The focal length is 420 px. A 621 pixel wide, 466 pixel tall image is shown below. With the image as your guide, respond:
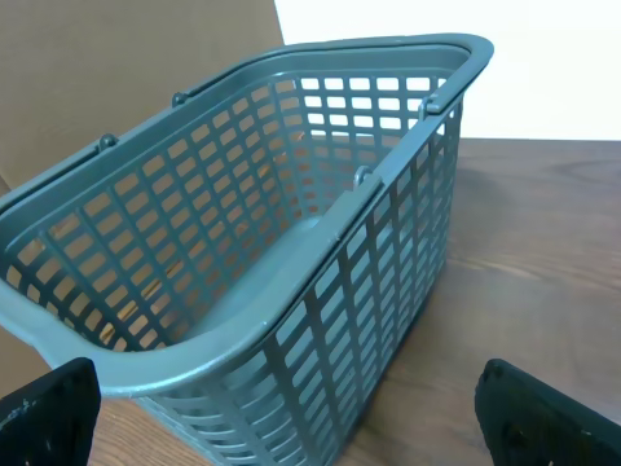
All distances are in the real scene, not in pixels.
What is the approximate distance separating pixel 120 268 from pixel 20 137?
200 mm

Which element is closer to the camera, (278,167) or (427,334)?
(427,334)

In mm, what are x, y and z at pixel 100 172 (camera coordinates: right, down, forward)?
(-206, -59, 398)

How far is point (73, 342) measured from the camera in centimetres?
19.2

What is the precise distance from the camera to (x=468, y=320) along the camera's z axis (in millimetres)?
483

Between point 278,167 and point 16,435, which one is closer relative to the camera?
point 16,435

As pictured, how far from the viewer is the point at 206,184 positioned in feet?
1.68

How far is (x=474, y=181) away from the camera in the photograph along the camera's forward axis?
68.6 cm

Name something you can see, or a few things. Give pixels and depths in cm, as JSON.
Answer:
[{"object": "grey basket", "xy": [254, 221], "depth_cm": 59.7}]

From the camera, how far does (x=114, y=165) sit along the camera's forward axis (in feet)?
1.34

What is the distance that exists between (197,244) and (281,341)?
1.056 feet

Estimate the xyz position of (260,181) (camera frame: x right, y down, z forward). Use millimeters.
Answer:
(-71, -72, 591)

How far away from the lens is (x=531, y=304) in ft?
1.59

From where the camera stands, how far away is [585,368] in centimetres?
41.7

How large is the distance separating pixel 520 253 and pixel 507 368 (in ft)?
1.68

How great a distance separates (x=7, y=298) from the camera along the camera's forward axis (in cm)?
23.6

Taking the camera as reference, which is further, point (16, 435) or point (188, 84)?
point (188, 84)

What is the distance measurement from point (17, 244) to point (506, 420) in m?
0.39
